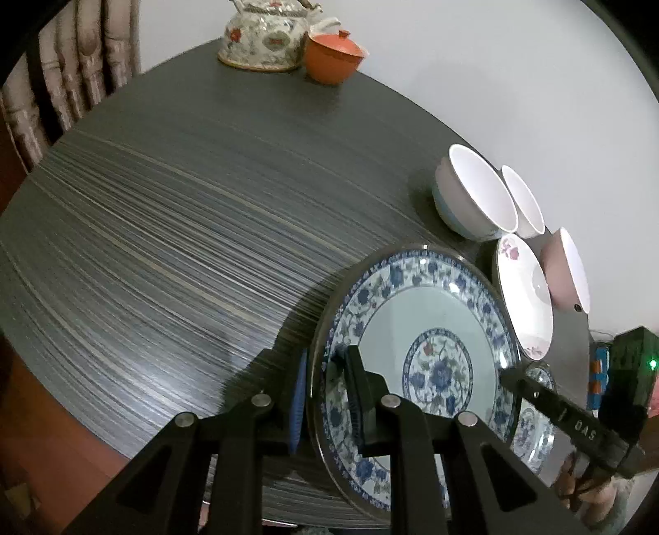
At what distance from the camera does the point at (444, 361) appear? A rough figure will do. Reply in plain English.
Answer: Roughly 17 centimetres from the viewpoint.
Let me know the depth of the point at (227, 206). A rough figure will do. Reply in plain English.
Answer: Depth: 18 centimetres.
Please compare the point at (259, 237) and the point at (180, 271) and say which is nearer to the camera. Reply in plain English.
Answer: The point at (180, 271) is closest.
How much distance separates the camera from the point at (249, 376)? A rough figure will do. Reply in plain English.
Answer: The depth is 15 centimetres.
